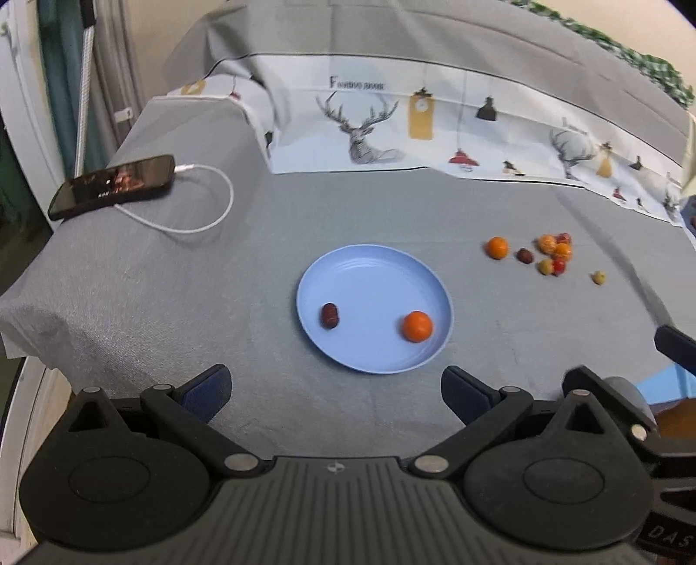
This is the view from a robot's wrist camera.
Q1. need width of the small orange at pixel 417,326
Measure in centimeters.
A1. 3.8 cm.

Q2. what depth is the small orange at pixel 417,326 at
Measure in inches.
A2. 14.7 in.

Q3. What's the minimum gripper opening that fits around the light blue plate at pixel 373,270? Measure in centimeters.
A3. 19.5 cm.

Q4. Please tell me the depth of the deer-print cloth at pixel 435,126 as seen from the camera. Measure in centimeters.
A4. 67.0 cm.

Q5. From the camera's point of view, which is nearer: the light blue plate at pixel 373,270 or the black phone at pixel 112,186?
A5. The black phone.

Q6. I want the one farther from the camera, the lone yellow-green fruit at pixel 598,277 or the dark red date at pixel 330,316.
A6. The lone yellow-green fruit.

